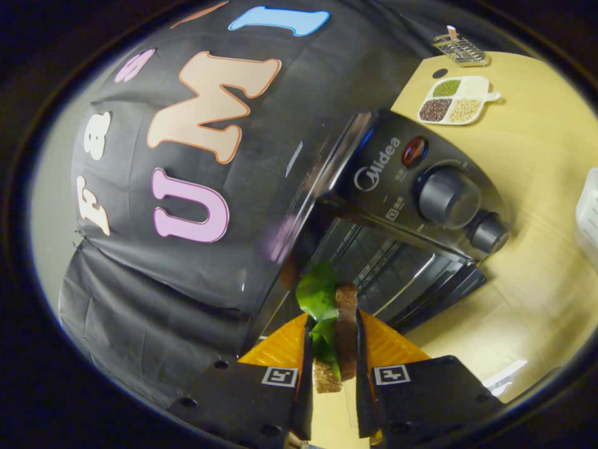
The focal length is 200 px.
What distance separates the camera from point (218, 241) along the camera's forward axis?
2.266 ft

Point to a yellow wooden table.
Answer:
[542, 262]

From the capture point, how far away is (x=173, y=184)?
55.2 cm

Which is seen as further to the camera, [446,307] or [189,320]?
[189,320]

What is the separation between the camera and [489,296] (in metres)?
0.120

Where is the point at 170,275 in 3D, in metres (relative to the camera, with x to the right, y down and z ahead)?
(-0.597, 0.251, 0.771)

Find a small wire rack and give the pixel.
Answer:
(460, 50)

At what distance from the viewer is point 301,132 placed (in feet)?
1.605

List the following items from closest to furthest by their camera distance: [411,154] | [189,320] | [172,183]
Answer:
[411,154], [172,183], [189,320]

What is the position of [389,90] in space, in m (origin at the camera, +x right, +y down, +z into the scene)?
(0.220, -0.425, 0.399)

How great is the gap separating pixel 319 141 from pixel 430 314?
1.665 ft

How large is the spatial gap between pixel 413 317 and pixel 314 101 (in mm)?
554

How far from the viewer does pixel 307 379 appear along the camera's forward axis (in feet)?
0.196

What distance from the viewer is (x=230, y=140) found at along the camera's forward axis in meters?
0.491

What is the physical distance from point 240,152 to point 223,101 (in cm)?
17.8

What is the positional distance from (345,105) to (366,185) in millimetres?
498

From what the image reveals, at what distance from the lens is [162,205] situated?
1.947ft

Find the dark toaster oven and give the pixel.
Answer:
(412, 188)

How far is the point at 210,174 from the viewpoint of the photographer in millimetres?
548

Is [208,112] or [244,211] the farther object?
[244,211]
